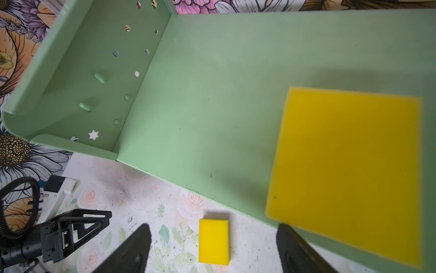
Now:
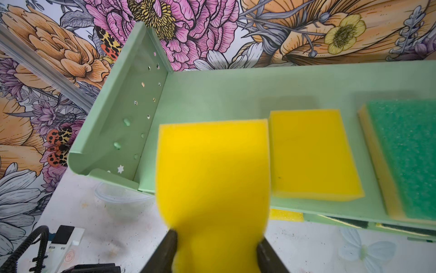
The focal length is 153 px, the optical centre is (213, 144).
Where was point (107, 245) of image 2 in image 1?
[120, 194]
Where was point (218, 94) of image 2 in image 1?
[226, 52]
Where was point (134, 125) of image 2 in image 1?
[114, 83]
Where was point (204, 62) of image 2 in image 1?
[228, 5]
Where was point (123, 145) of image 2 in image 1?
[96, 107]
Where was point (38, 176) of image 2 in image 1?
hidden
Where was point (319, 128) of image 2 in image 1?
[371, 128]
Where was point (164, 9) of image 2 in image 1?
out of view
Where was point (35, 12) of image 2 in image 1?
out of view
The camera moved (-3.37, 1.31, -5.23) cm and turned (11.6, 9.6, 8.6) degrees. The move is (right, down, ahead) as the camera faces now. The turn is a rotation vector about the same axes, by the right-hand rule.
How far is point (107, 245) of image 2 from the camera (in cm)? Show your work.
In image 1: (120, 194)
Lens distortion: small, but non-square pixels can throw off triangulation
Estimated depth ≈ 44.2 cm
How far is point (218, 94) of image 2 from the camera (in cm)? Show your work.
In image 1: (226, 52)
Lens distortion: small, but non-square pixels can throw off triangulation
Estimated depth ≈ 23.6 cm
